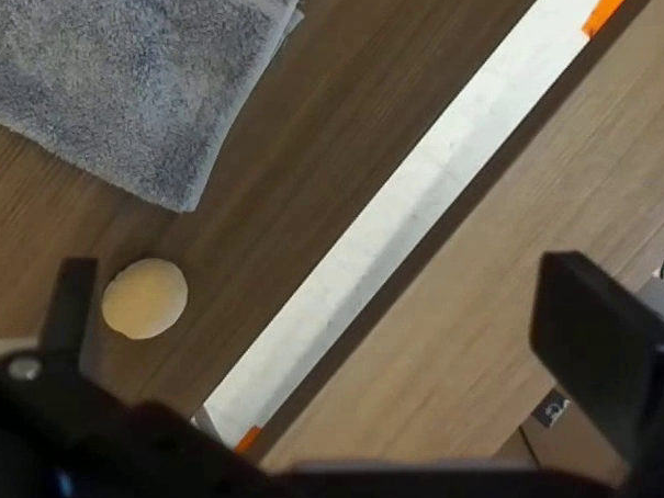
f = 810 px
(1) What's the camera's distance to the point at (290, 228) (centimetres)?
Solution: 53.8
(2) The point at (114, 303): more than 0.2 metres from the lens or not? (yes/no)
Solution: Yes
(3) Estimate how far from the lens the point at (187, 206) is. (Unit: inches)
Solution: 18.5
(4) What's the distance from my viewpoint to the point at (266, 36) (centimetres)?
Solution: 45.8
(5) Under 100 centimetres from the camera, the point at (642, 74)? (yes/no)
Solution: Yes
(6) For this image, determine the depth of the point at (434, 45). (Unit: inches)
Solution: 20.9
